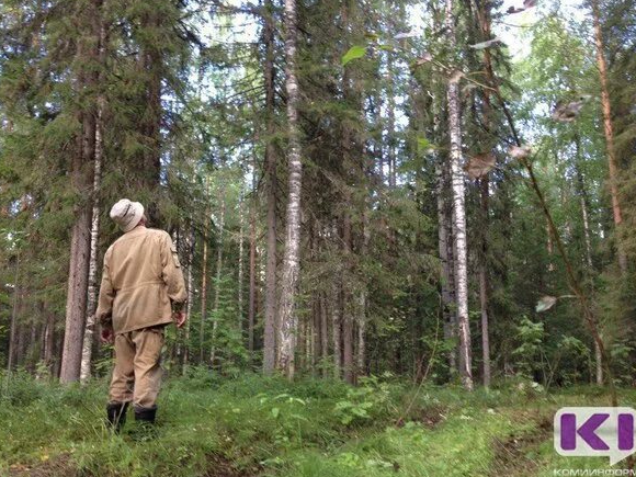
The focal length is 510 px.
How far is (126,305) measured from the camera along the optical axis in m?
4.27

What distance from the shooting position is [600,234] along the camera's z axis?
95.8ft

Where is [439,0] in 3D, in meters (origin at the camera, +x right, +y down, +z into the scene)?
(3.62, -7.11, 15.28)

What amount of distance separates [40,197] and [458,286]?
32.7 ft

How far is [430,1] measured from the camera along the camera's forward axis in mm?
14490

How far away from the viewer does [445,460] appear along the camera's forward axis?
3532mm

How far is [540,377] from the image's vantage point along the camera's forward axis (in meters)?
22.8

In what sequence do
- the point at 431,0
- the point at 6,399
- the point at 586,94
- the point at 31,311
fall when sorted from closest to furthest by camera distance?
the point at 586,94 < the point at 6,399 < the point at 431,0 < the point at 31,311

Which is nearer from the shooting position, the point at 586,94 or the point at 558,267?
the point at 586,94

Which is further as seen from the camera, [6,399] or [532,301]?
[532,301]

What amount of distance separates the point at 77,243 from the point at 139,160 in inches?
73.8

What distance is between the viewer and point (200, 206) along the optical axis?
10.4m

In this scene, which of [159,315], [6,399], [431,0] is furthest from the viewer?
[431,0]

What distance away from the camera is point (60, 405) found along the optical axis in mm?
4989

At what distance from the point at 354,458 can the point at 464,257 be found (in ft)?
35.6

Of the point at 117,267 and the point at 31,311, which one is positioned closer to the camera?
the point at 117,267

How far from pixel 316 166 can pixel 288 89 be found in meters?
1.68

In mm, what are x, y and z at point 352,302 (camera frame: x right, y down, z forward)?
(724, 1334, 10733)

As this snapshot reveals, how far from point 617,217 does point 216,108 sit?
1203 cm

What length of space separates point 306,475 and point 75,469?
4.94ft

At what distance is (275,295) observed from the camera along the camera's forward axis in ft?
36.2

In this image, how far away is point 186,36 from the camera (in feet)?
34.1

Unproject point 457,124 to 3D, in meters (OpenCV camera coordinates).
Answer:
(3.87, -3.16, 14.21)
